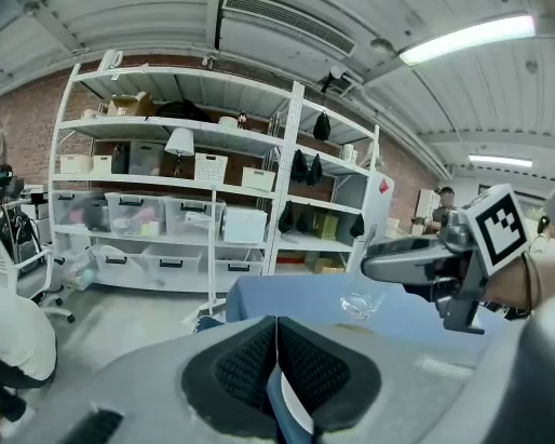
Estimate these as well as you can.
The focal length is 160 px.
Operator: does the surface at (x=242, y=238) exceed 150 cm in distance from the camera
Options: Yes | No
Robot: No
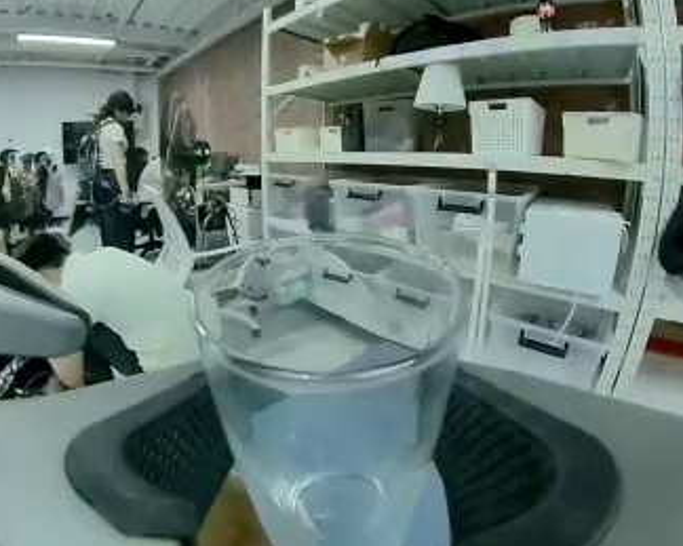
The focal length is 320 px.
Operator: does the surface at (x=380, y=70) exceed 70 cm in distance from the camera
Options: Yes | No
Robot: Yes
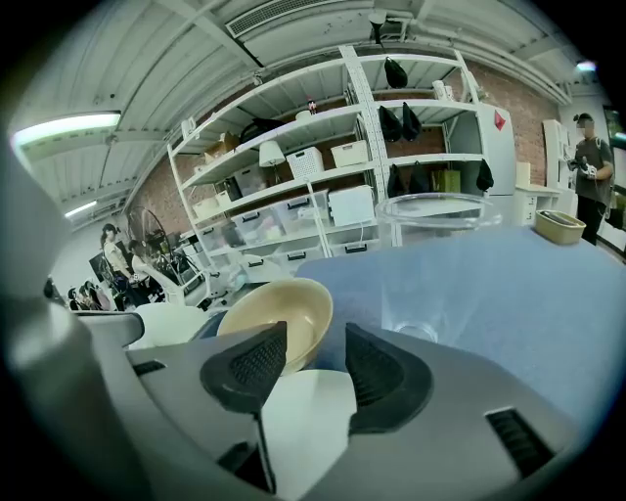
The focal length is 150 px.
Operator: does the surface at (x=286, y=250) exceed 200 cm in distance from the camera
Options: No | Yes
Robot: No
